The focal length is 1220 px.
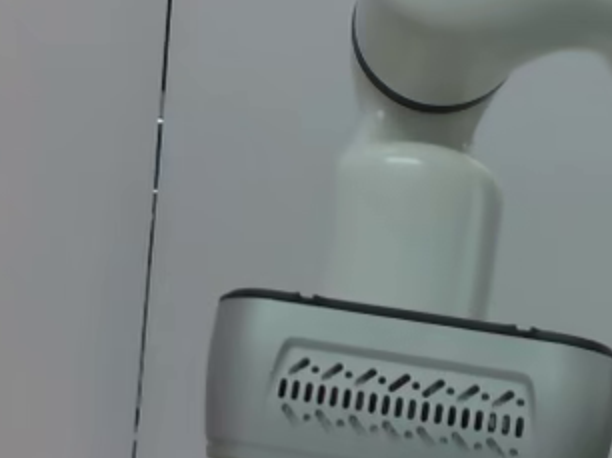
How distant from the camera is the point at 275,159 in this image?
0.924 meters

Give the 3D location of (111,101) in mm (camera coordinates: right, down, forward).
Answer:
(-142, -93, 890)

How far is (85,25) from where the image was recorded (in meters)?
0.855

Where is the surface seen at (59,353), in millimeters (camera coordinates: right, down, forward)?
(-171, 86, 841)

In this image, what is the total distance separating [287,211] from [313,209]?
0.020 m

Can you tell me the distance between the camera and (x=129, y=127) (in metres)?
0.916

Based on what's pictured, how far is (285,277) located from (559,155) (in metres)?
0.218

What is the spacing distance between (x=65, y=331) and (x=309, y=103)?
0.817 ft

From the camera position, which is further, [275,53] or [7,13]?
[275,53]

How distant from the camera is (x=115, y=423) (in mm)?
916

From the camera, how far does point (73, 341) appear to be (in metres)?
0.857

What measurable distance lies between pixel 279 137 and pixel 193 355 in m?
0.179

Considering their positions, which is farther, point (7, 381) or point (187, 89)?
point (187, 89)

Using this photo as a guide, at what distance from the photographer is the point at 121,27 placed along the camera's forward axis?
0.901m

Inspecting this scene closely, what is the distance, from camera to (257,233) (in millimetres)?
923

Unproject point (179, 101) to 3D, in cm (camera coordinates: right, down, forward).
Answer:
(-9.9, -10.0, 95.0)

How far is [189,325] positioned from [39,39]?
0.252m

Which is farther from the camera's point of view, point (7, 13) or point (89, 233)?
point (89, 233)

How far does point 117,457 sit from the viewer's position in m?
0.921

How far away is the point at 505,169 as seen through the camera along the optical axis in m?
0.874

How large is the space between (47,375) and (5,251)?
3.97 inches
